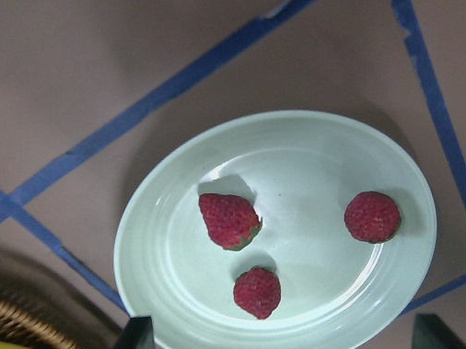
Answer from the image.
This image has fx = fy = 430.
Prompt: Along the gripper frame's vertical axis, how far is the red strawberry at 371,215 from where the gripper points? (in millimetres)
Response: Up 22 millimetres

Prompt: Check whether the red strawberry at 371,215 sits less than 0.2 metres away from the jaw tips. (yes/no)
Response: Yes

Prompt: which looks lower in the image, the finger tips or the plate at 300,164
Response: The finger tips

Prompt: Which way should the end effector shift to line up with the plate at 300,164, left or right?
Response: Right

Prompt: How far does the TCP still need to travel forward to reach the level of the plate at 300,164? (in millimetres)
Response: 100 millimetres

